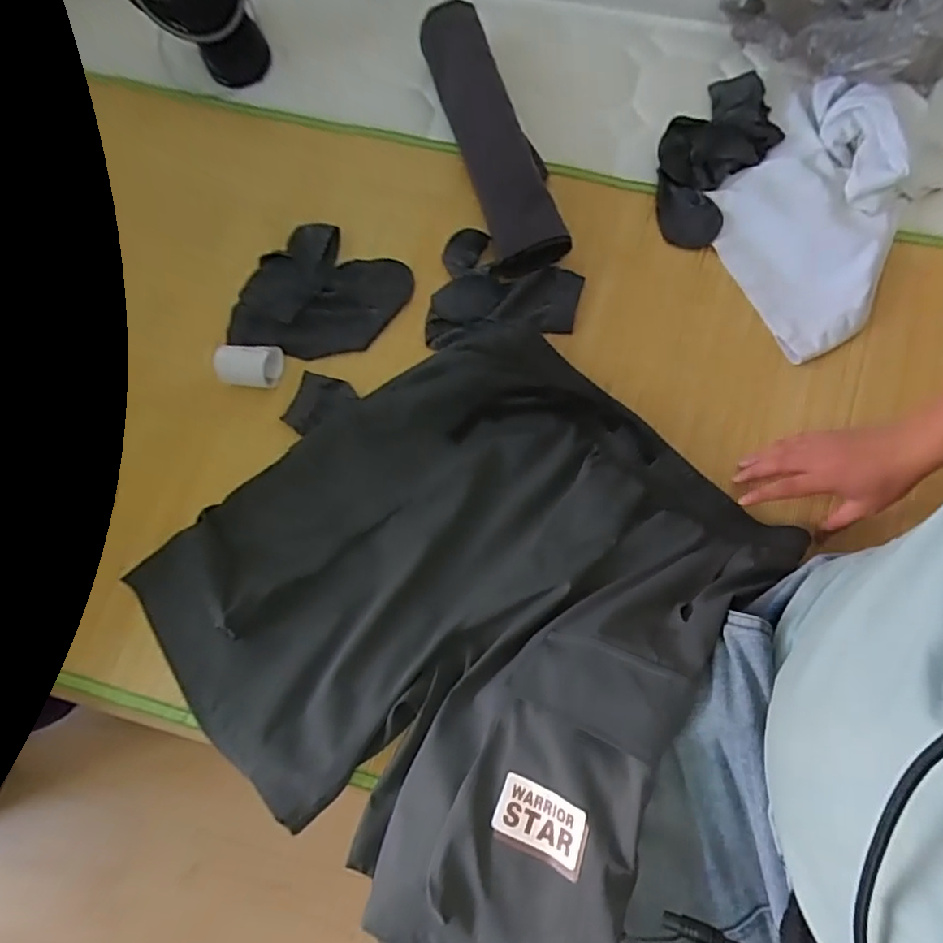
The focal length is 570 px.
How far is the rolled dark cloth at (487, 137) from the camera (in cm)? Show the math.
Edges: (447, 0), (536, 268)
Real span ~ 34.1 cm
Span in the image = sqrt((536 - 447)**2 + (268 - 0)**2) = 282 px
Distance = focal length * real span / span in the image = 570 * 34.1 / 282 = 68.9 cm
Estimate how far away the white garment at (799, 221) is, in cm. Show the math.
Edges: (881, 87), (792, 362)
Real span ~ 32.7 cm
Span in the image = sqrt((881 - 792)**2 + (362 - 87)**2) = 289 px
Distance = focal length * real span / span in the image = 570 * 32.7 / 289 = 64.5 cm
